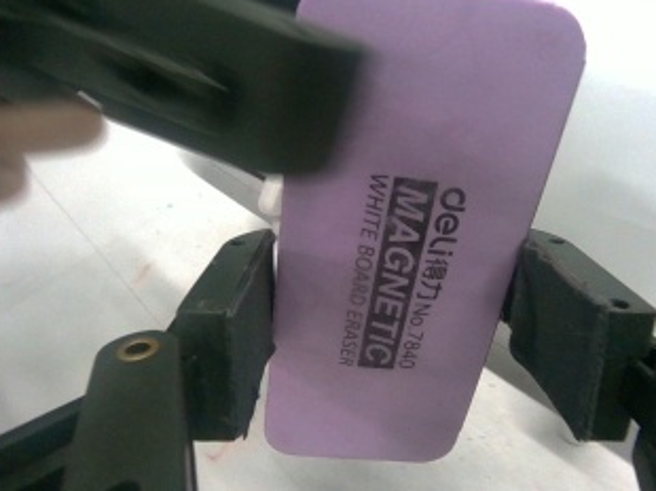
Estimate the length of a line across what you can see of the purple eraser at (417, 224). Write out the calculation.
True size ≈ 4.4 cm
Opposite edges: (284, 213), (524, 233)
Apparent size = sqrt((524 - 284)^2 + (233 - 213)^2) = 241 px
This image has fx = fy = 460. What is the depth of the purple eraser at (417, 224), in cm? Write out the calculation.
Depth = focal length * true size / apparent size = 460 * 4.4 / 241 = 8.4 cm
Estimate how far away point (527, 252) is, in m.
0.085
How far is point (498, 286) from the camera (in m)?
0.089
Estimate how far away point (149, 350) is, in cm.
6.2
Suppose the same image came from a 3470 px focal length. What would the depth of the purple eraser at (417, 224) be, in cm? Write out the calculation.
Depth = focal length * true size / apparent size = 3470 * 4.4 / 241 = 63.4 cm
